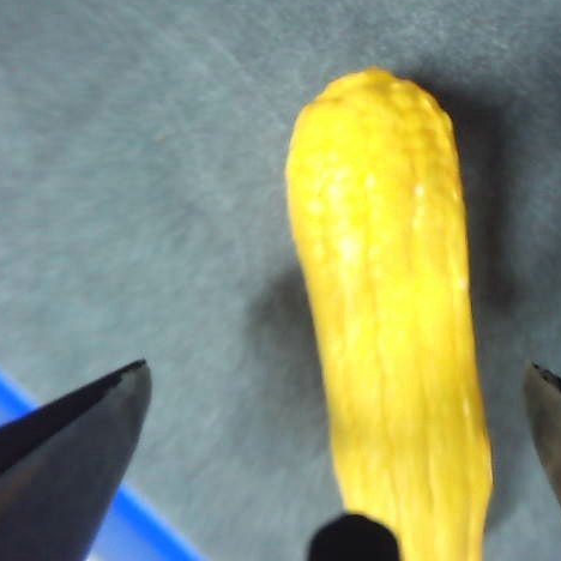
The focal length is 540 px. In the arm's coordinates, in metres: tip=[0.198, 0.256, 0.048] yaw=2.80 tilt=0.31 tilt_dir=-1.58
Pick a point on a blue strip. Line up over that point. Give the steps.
Blue strip: pixel (148, 513)
Spot straight below the gripper: (351, 401)
Gap right in the picture: about -0.070 m
Gap up in the picture: about -0.054 m
Picture right, in the arm's axes = (cos(yaw), sin(yaw)) = (cos(2.80), sin(2.80)) = (-0.942, 0.335)
Picture up, in the arm's axes = (-sin(yaw), cos(yaw)) = (-0.335, -0.942)
Move = gap right * picture right + gap up * picture up = -0.070 * (-0.942, 0.335) + (-0.054) * (-0.335, -0.942) = (0.084, 0.027) m
New position = tip + move = (0.198, 0.256) + (0.084, 0.027) = (0.282, 0.283) m
Distance to move = sqrt(0.084^2 + 0.027^2) = 0.088 m
Lined up before the move (within 0.02 m)? 0.088 >= 0.02, so no
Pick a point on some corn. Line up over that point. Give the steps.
Corn: pixel (392, 311)
Spot straight below the gripper: (351, 401)
Gap right in the picture: about 0.009 m
Gap up in the picture: about 0.022 m
Picture right, in the arm's axes = (cos(yaw), sin(yaw)) = (cos(2.80), sin(2.80)) = (-0.942, 0.335)
Picture up, in the arm's axes = (-sin(yaw), cos(yaw)) = (-0.335, -0.942)
Move = gap right * picture right + gap up * picture up = 0.009 * (-0.942, 0.335) + 0.022 * (-0.335, -0.942) = (-0.016, -0.018) m
New position = tip + move = (0.198, 0.256) + (-0.016, -0.018) = (0.182, 0.238) m
Distance to move = sqrt((-0.016)^2 + (-0.018)^2) = 0.024 m
Lined up before the move (within 0.02 m)? 0.024 >= 0.02, so no
